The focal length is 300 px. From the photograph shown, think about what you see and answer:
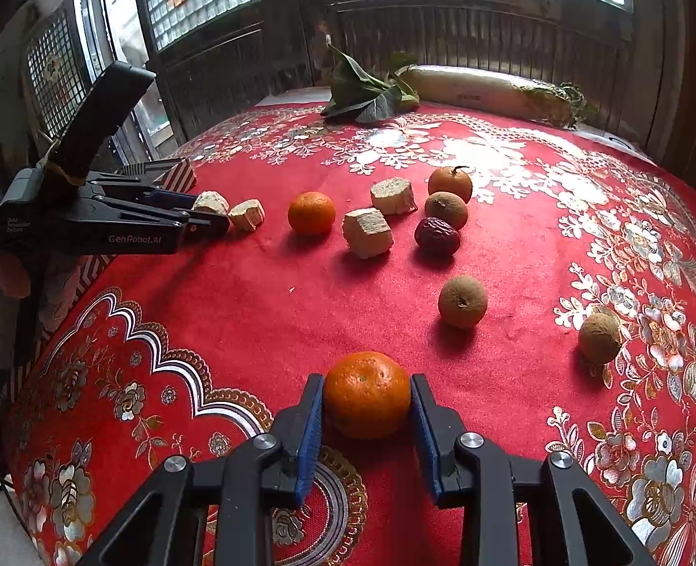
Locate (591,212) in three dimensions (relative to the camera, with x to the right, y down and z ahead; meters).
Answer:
(0.206, -0.066, 0.192)

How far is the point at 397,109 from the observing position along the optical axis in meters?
0.329

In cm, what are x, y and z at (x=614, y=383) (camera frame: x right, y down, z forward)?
(13.4, 4.8, 10.2)

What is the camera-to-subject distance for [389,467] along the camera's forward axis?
0.101 meters

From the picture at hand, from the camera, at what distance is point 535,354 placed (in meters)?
0.124

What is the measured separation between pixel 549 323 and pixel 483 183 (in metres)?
0.143

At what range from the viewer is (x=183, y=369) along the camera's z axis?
0.475 feet

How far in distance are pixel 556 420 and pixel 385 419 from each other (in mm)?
79

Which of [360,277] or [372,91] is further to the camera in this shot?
[372,91]

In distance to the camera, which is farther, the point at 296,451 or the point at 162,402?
the point at 162,402

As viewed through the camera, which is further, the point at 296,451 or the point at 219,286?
the point at 219,286

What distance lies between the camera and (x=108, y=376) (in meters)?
0.147

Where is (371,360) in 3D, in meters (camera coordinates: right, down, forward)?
(0.009, 0.028, 0.108)

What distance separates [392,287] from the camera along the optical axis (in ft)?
0.542

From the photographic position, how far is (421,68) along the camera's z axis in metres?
0.390

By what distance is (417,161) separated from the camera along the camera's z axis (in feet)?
0.873

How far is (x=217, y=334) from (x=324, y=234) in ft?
0.317

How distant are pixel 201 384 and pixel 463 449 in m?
0.127

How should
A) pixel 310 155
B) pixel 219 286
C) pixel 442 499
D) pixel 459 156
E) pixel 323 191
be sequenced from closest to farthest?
1. pixel 442 499
2. pixel 219 286
3. pixel 323 191
4. pixel 459 156
5. pixel 310 155

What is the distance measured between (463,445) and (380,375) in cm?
4.0

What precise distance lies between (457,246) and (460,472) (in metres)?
0.129

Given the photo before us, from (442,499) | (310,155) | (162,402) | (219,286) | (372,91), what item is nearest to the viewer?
(442,499)

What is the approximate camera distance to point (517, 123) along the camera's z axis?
33.0 centimetres
